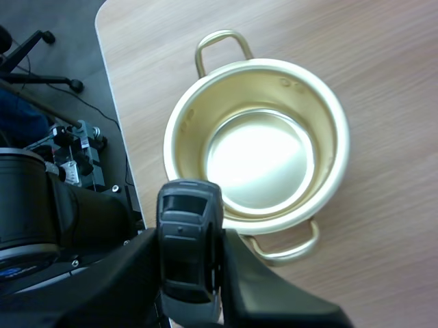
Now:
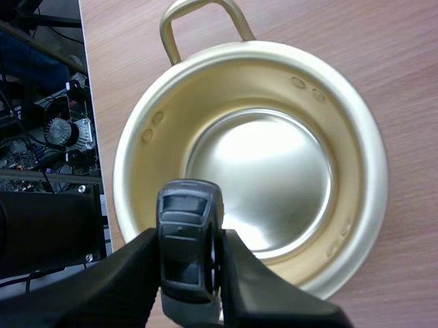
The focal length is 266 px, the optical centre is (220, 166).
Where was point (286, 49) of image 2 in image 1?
[275, 62]
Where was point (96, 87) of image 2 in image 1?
[123, 108]
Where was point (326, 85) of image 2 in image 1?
[303, 80]
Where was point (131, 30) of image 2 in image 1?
[148, 66]
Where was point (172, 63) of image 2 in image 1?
[199, 77]
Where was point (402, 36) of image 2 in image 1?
[340, 58]
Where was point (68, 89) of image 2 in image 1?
[55, 134]
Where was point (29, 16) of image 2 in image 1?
[8, 75]
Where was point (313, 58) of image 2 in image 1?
[292, 66]
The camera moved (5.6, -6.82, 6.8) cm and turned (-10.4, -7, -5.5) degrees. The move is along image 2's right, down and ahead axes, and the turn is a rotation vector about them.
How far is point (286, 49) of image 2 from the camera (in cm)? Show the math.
Same point in image 1: (275, 62)
Lens distortion: small
Corrected for the turn = (275, 62) rotated by (10.4, 7, 5.5) degrees = (331, 4)
Disparity in x = 331 - 286 = 45 px
Pixels from centre = 331 - 220 = 111 px
Depth = (focal length · move right - pixels from centre · move ahead) / disparity = (266 · 5.6 - 111 · 6.8) / 45 = (1489.6 - 754.8) / 45 = 734.8 / 45 = 16.3 cm
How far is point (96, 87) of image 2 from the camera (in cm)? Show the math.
Same point in image 1: (123, 108)
Lens distortion: small
Corrected for the turn = (123, 108) rotated by (10.4, 7, 5.5) degrees = (162, 50)
Disparity in x = 162 - 96 = 66 px
Pixels from centre = 162 - 220 = -58 px
Depth = (focal length · move right - pixels from centre · move ahead) / disparity = (266 · 5.6 - (-58) · 6.8) / 66 = (1489.6 - (-394.4)) / 66 = 1884 / 66 = 28.5 cm
